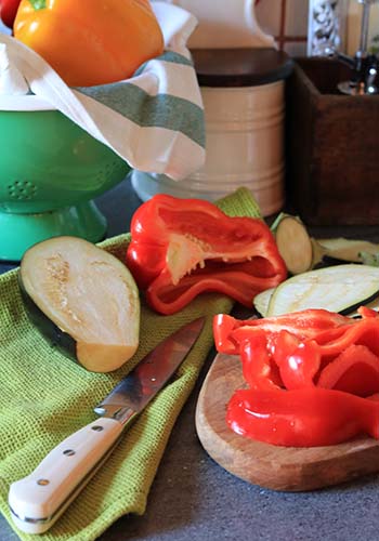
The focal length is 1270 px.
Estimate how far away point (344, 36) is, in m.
1.174
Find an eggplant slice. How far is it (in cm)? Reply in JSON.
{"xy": [81, 301], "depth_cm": 86.0}
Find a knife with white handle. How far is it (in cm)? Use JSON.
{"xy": [95, 436], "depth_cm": 75.4}
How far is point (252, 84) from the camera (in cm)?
106.4
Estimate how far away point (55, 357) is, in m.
0.859
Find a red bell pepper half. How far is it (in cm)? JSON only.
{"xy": [199, 253], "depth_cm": 93.5}
